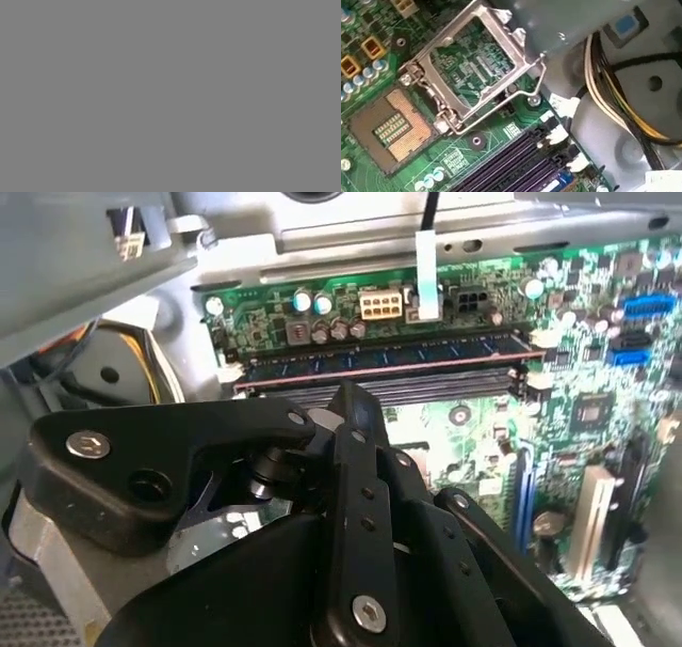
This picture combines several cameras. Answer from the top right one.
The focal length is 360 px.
The CPU socket at <393, 127> measures 4.0 cm across.
